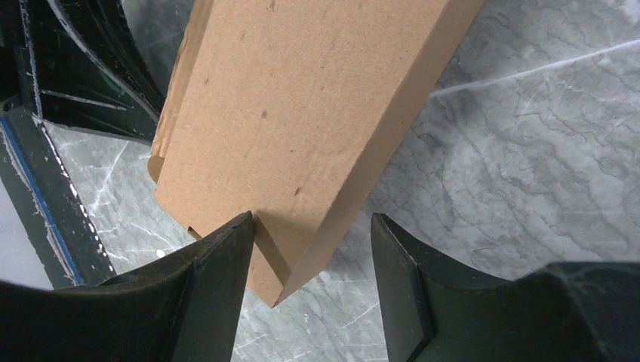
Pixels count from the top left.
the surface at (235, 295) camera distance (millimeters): 116
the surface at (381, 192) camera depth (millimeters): 175
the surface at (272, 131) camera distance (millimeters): 138
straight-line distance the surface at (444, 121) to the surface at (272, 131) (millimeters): 81
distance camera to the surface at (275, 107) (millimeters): 136
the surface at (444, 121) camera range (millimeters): 155
